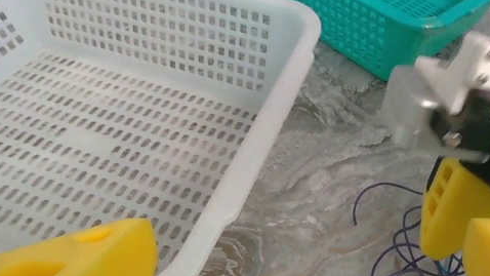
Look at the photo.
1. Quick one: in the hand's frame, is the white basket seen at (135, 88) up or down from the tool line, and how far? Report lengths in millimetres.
98 millimeters down.
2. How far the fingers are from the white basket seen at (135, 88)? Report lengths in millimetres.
Approximately 348 millimeters.
